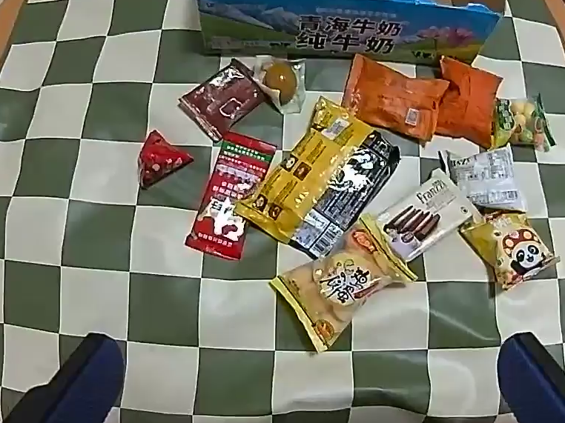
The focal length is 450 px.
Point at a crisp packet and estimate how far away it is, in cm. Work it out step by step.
Position in the image: (325, 293)
Edges: (297, 315), (388, 247)
Size in pixels = sqrt((388 - 297)^2 + (315 - 247)^2) = 114 px
Actual size: about 7.9 cm
Distance = focal length * actual size / size in pixels = 450 * 7.9 / 114 = 31.2 cm
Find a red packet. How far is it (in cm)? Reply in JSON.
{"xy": [217, 232], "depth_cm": 32.9}
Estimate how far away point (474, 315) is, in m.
0.302
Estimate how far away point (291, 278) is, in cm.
31.0
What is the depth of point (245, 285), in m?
0.315
